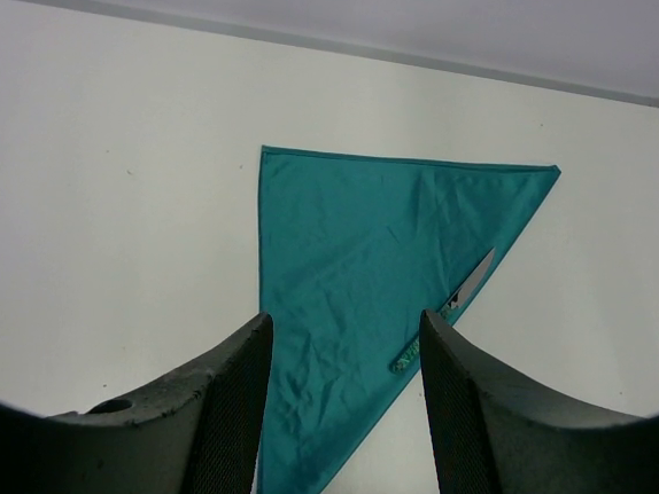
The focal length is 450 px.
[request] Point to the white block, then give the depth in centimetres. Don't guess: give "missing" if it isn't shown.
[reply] missing
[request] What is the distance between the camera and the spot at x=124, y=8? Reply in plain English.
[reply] Somewhere near 60.8 cm.
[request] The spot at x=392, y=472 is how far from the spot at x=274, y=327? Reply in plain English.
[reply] ~21.3 cm
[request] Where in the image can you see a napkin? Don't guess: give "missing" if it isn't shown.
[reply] x=343, y=319
